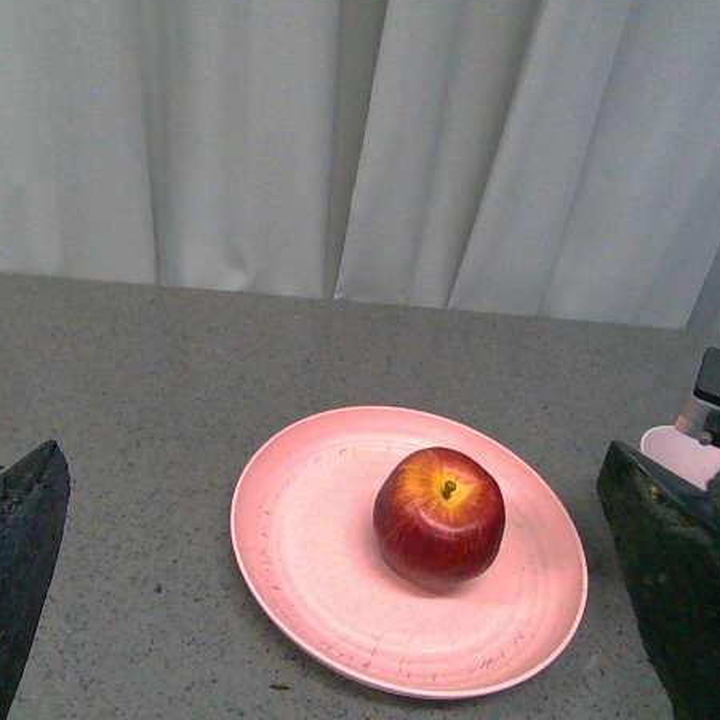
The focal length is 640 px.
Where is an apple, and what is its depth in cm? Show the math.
Location: (437, 512)
Edges: (402, 576), (477, 463)
Apparent size = √((477 - 402)² + (576 - 463)²) = 136 px
Real size ≈ 8.3 cm
Depth = focal length · real size / apparent size = 640 · 8.3 / 136 = 39.1 cm
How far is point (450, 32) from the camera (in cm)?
56.0
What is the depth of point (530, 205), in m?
0.632
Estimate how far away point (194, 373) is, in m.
0.593
